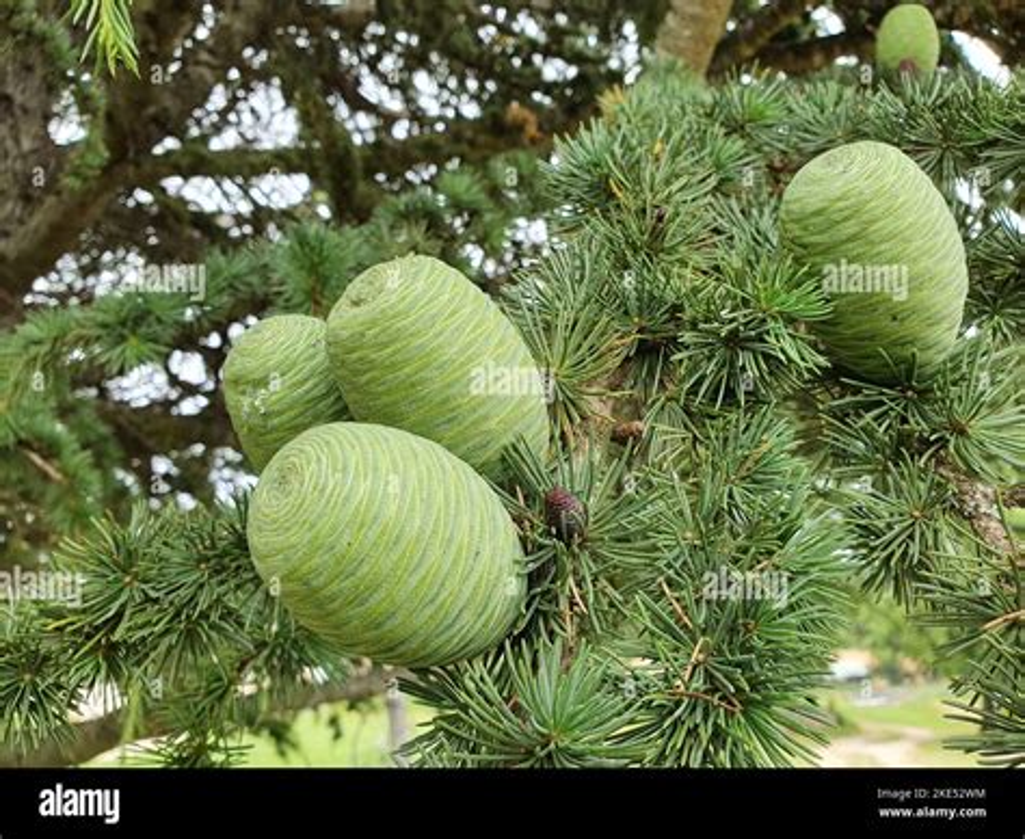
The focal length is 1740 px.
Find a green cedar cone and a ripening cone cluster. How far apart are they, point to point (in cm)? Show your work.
Green cedar cone: pixel (388, 545), depth ~ 48.3 cm
Ripening cone cluster: pixel (390, 463), depth ~ 48.5 cm
Difference across the image ~ 2.3 cm
Depth difference = 48.5 - 48.3 = 0.2 cm
Straight-line distance = sqrt(difference across the image**2 + depth difference**2) = sqrt(2.3**2 + 0.2**2) = 2.3 cm
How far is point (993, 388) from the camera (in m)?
0.596
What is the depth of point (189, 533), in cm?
59.7
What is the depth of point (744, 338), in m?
0.571
